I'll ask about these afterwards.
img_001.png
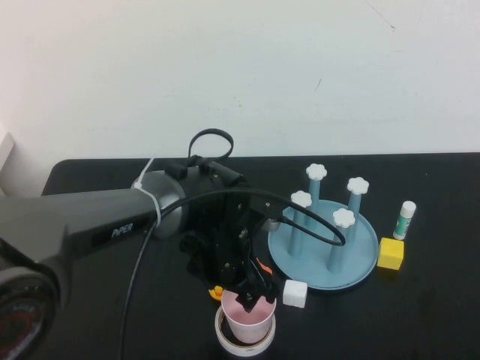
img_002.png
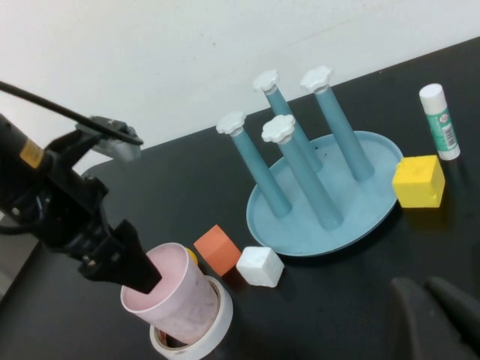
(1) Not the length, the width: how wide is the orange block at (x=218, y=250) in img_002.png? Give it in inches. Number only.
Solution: 1.7
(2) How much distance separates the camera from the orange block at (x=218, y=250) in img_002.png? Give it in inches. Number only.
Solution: 16.9
